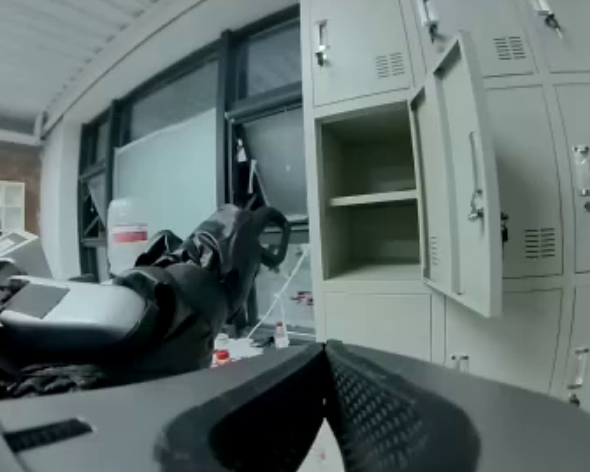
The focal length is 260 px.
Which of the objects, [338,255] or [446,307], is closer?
[446,307]

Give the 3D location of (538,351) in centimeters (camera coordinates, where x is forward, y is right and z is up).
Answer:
(41.0, 50.3, -26.6)

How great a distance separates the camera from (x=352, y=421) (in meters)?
0.091

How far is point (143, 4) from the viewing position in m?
1.600

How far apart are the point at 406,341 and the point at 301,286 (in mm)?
1323

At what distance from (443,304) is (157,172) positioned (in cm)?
241.7

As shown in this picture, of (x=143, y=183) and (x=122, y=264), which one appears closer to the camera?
(x=122, y=264)

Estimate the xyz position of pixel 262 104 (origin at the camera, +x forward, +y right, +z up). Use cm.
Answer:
(153.2, -21.8, 81.2)

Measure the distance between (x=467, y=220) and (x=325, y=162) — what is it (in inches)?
16.45

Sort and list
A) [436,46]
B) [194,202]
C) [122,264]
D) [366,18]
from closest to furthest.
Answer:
[436,46]
[366,18]
[122,264]
[194,202]

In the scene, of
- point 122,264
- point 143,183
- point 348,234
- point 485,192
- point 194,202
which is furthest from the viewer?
point 143,183

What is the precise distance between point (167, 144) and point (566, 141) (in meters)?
2.525

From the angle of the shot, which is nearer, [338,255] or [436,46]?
[436,46]

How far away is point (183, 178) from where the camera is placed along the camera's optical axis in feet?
6.669

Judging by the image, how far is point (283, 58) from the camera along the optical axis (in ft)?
5.201

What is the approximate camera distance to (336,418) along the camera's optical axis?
0.103 meters

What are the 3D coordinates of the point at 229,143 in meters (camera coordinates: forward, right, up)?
(1.702, -0.451, 0.614)

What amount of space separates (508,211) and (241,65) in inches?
78.95

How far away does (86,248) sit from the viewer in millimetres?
3013

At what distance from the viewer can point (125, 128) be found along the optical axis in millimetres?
2602

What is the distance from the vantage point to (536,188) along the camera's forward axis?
1.315ft

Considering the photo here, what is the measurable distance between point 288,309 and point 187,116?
5.729ft

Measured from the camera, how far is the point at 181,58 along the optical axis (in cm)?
205.8
